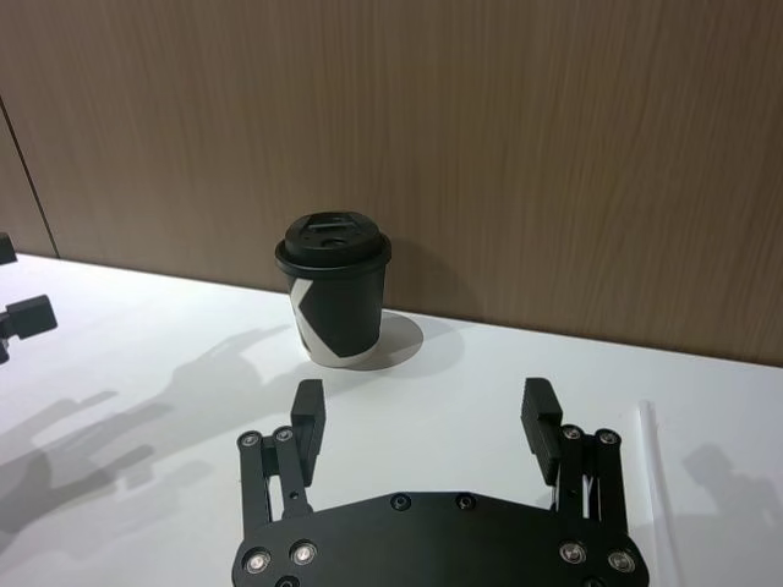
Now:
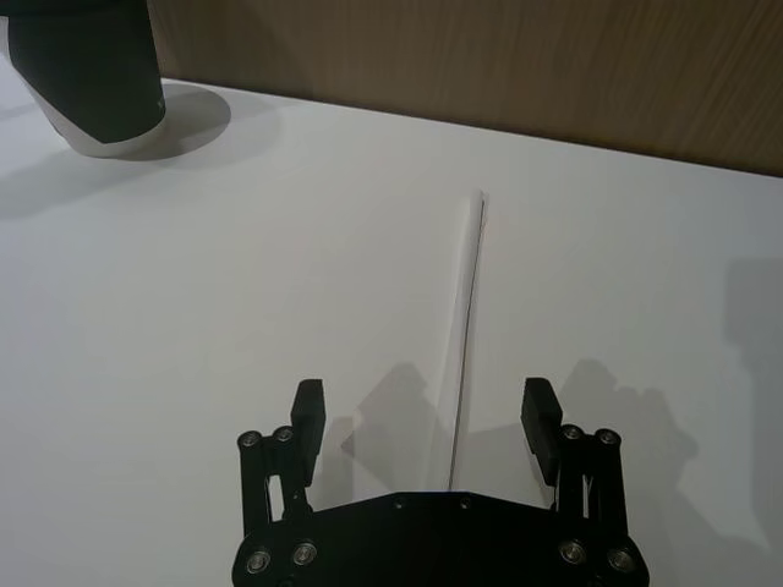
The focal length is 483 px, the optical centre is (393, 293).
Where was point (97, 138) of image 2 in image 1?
[337, 354]
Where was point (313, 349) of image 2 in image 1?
hidden
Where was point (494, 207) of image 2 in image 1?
[658, 413]
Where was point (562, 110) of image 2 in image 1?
[701, 330]
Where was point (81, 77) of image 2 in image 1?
[342, 315]
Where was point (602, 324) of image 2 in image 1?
out of view
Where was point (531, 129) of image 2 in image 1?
[674, 344]
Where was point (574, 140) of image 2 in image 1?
[716, 353]
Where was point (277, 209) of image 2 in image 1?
[474, 411]
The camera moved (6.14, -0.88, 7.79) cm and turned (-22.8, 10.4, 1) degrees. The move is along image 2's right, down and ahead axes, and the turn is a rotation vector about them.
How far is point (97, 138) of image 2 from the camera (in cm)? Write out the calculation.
Same point in image 1: (337, 354)
Lens distortion: small
Without the rotation = (337, 354) rotated by (22.8, -10.4, -1) degrees = (240, 158)
Shift in x = 240 - 97 = 143 px
Pixels from centre = 240 - 393 = -153 px
Depth = (focal length × move right - pixels from centre × move ahead) / shift = (483 × 6.14 - (-153) × 7.79) / 143 = (2965.62 - (-1191.87)) / 143 = 4157.49 / 143 = 29.1 cm
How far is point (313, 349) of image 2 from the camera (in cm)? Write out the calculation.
Same point in image 1: hidden, so can't triangulate
Depth ≈ 22.4 cm
